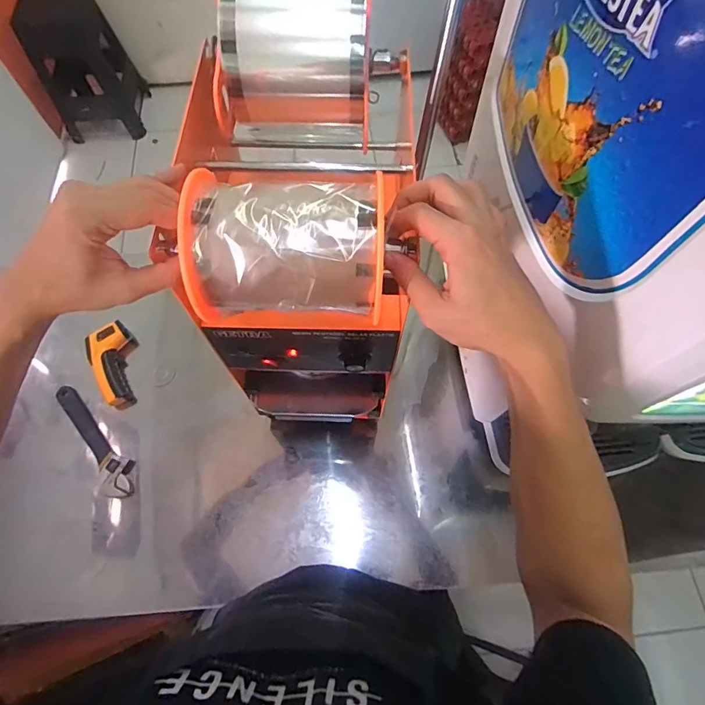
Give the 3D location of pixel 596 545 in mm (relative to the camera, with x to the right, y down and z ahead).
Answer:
(171, 135, 301)

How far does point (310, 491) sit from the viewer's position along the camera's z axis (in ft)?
2.368

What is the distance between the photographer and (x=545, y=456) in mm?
306

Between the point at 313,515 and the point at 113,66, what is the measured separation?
2359 millimetres

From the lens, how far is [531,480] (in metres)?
0.324

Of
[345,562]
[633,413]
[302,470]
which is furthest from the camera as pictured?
[302,470]

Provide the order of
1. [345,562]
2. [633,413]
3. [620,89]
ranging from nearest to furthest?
1. [620,89]
2. [633,413]
3. [345,562]

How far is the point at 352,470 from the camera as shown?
74.5 cm

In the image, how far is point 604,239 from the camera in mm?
321

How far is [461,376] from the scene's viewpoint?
2.616 ft

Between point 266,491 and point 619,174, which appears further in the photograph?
point 266,491

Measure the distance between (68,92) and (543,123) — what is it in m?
2.450

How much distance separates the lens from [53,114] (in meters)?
2.031

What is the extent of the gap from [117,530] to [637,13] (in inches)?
34.27

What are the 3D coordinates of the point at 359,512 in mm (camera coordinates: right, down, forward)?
(12, 262, 706)

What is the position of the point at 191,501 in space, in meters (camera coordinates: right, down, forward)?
(-0.273, 0.252, 0.726)

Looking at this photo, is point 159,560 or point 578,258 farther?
point 159,560

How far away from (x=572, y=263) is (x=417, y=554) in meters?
0.500

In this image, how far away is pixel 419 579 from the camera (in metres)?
0.655

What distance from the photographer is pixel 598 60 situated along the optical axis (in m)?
0.304

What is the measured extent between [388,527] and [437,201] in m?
0.550

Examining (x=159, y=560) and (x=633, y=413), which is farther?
(x=159, y=560)

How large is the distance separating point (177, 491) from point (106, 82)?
2.250 metres
